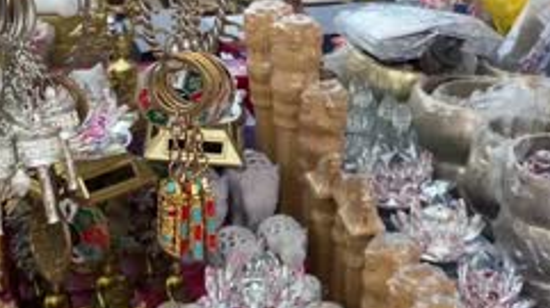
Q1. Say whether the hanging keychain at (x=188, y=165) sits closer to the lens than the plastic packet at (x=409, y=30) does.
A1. yes

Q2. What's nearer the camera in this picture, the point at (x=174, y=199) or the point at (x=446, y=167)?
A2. the point at (x=174, y=199)

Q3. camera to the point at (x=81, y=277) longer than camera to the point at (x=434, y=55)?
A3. no

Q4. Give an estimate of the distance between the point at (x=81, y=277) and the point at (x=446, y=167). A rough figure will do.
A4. about 1 ft

